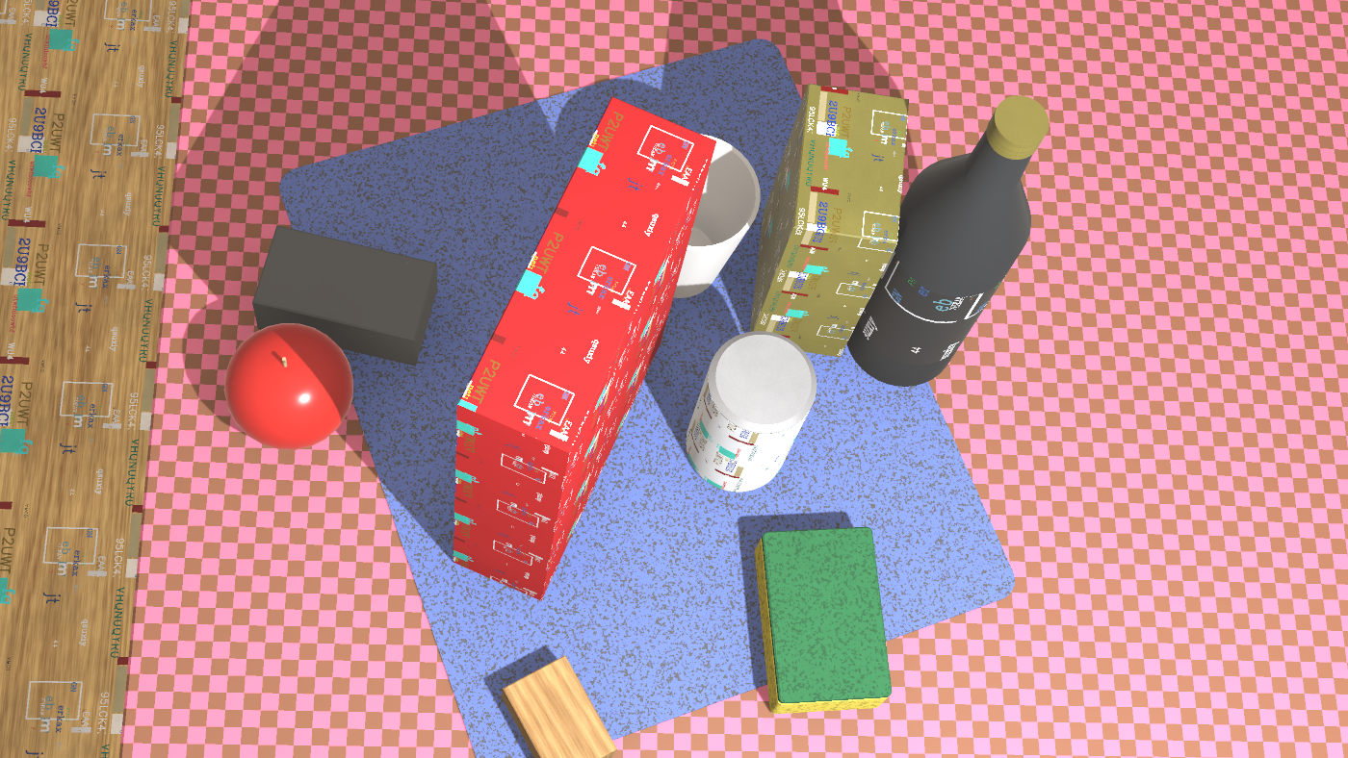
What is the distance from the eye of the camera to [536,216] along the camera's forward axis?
1340 mm

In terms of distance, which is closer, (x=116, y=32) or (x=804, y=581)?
(x=804, y=581)

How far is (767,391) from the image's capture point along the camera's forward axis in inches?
46.45

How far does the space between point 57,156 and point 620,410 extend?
4.270 feet

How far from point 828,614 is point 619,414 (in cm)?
17.9

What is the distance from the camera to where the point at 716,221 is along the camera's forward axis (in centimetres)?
132.3

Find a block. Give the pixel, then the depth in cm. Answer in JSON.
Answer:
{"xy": [348, 293], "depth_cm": 125.4}

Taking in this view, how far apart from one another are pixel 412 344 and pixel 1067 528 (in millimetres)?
444

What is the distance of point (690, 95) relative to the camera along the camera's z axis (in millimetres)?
1387

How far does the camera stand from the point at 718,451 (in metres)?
1.23

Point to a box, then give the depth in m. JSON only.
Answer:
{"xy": [830, 217], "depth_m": 1.160}

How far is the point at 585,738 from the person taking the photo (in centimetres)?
118.9

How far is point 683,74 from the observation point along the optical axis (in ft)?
4.57

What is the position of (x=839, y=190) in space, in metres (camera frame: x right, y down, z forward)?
(0.098, -0.111, 1.167)

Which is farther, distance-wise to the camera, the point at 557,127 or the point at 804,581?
the point at 557,127

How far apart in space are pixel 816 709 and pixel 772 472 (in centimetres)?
15.2

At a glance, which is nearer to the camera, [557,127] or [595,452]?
[595,452]

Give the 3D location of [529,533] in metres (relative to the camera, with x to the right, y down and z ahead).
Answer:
(-0.082, 0.088, 1.125)

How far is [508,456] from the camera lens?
1.02 meters
